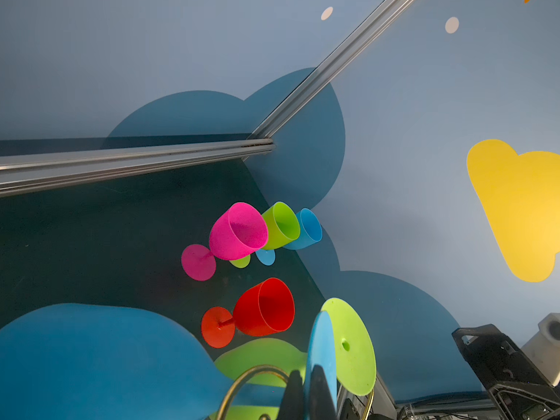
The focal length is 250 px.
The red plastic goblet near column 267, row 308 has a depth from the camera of 17.7 in.
